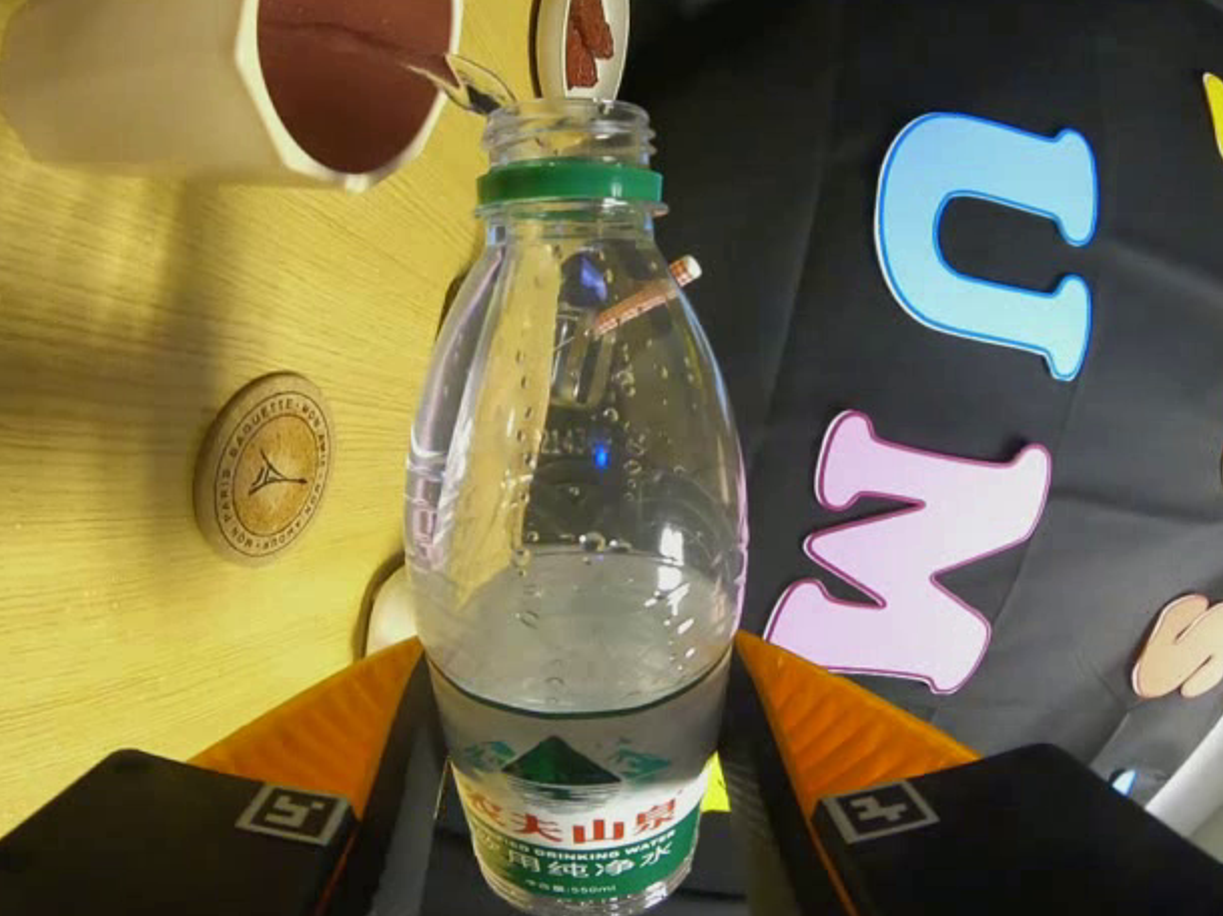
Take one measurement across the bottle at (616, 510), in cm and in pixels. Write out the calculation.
Physical span ≈ 5.7 cm
Edge pixels: (408, 510), (744, 510)
Span in pixels = 744 - 408 = 336 px
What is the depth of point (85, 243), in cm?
15.7
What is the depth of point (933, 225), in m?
0.656
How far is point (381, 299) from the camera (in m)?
0.346
